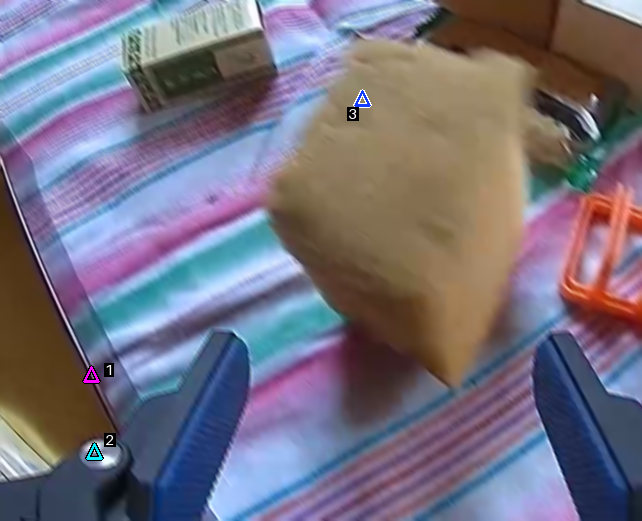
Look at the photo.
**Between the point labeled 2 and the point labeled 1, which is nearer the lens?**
point labeled 2

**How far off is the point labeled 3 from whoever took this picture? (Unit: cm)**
15.5

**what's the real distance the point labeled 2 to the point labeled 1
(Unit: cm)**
7.1

